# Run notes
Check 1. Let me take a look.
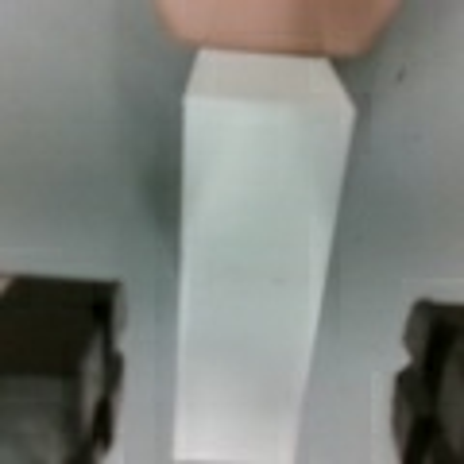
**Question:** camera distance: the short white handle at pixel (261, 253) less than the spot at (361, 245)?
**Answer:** Yes.

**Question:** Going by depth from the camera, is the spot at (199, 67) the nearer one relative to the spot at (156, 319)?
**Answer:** Yes.

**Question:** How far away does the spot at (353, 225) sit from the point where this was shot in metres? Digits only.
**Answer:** 0.121

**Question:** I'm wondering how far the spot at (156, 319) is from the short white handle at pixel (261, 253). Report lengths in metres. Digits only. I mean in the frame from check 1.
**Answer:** 0.064

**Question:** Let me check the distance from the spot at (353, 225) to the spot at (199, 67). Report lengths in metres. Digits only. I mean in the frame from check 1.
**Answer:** 0.056

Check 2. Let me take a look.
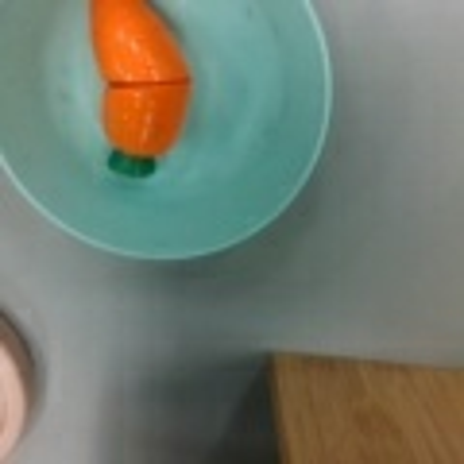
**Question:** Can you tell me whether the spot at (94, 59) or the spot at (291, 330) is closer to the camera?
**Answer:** spot at (94, 59)

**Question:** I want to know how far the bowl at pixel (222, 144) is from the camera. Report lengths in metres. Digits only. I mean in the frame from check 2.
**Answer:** 0.272

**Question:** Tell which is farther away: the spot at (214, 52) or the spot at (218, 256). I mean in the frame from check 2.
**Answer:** spot at (218, 256)

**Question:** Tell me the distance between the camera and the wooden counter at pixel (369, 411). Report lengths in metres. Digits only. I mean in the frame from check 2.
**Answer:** 0.292

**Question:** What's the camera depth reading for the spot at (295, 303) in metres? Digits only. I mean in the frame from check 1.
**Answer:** 0.077

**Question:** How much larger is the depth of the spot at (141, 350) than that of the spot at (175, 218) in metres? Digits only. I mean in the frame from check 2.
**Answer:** 0.058

